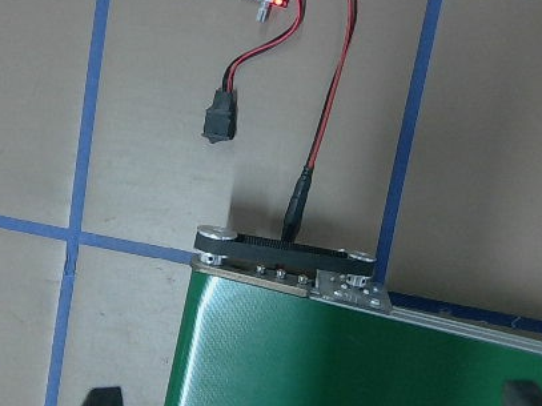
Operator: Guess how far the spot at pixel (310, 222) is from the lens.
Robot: The estimated depth of the spot at pixel (310, 222) from the camera is 18.4 inches.
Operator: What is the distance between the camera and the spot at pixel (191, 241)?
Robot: From the viewpoint of this photo, the spot at pixel (191, 241) is 18.9 inches away.
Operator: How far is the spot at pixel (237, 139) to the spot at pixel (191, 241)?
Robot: The spot at pixel (237, 139) and the spot at pixel (191, 241) are 3.5 inches apart.
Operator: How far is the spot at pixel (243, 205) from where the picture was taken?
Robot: The range from the camera to the spot at pixel (243, 205) is 18.6 inches.
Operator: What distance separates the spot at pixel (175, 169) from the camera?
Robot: Along the camera's viewing axis, the spot at pixel (175, 169) is 18.6 inches out.
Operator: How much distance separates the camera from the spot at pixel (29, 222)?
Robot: In this image, the depth of the spot at pixel (29, 222) is roughly 19.2 inches.
